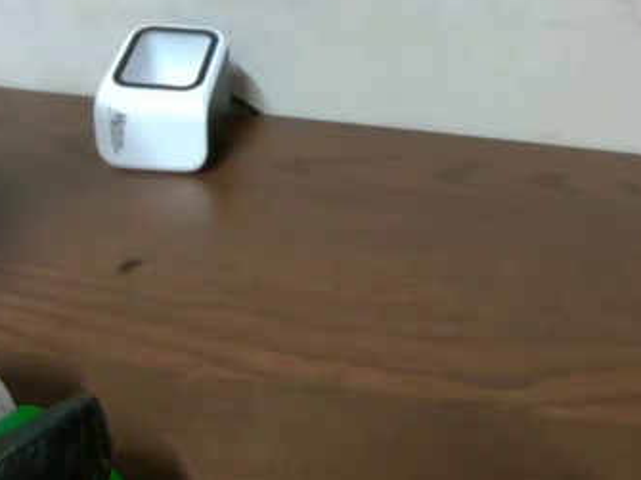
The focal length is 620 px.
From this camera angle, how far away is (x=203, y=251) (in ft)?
1.41

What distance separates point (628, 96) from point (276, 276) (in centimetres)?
37.3

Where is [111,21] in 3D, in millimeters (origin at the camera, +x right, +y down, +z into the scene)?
(-194, -207, 612)

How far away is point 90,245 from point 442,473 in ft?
0.91

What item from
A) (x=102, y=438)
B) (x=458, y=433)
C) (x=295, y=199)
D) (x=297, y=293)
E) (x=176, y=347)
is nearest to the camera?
(x=102, y=438)

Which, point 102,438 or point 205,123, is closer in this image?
point 102,438

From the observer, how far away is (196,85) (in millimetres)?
503

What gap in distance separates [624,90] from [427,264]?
0.29 meters

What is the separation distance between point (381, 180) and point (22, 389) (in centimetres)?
29.7

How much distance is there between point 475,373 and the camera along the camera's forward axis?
0.33 m

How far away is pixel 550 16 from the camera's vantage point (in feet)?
1.70

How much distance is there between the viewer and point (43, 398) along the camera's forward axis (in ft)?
1.06

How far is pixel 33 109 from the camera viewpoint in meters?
0.62

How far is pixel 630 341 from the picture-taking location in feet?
1.14

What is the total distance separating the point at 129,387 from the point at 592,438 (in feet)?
0.76

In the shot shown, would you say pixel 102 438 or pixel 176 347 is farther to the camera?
pixel 176 347

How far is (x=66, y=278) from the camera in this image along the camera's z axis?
40.5 centimetres

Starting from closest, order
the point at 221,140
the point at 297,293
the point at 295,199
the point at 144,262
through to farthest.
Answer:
the point at 297,293 → the point at 144,262 → the point at 295,199 → the point at 221,140

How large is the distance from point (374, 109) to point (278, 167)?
0.13m

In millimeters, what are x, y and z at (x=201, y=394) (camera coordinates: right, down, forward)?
(-57, 77, 323)

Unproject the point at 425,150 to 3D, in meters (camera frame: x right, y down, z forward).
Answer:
(0.099, -0.084, 0.568)

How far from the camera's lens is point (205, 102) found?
1.622 ft

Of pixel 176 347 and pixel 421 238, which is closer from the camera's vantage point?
pixel 176 347
